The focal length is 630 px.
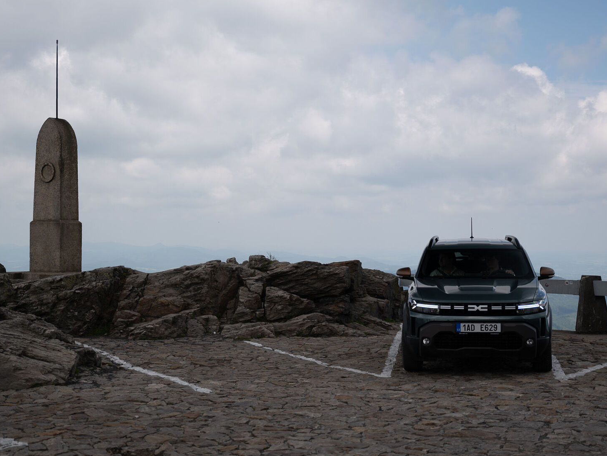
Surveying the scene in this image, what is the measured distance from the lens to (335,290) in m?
14.8

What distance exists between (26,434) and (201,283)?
8.56 m

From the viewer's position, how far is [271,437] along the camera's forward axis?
18.1 ft

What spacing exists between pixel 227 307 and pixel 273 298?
1056mm

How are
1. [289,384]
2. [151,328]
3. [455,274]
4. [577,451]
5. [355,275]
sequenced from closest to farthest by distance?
[577,451] < [289,384] < [455,274] < [151,328] < [355,275]

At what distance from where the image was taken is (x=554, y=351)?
34.6 ft

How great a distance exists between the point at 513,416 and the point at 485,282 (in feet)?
10.1

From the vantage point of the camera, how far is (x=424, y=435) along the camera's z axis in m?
5.51

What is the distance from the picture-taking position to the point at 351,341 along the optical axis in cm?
1236

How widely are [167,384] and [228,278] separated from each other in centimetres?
665

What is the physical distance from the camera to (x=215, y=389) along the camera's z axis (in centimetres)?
773

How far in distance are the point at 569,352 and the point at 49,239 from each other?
11.5 meters

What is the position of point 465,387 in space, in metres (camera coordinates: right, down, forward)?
(1.97, 1.94, 7.67)

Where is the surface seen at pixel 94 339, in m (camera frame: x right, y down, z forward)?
(-3.98, 2.13, 12.07)

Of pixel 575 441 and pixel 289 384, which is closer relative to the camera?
pixel 575 441

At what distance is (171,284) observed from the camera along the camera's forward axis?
14.0 metres

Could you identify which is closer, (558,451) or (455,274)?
(558,451)

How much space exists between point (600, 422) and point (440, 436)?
165cm

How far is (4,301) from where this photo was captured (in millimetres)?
12385

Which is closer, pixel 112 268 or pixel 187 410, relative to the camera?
pixel 187 410

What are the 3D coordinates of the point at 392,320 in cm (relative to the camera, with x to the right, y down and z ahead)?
(230, 238, 1625)

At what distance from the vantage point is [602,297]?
518 inches

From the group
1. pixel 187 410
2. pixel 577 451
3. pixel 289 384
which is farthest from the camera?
pixel 289 384
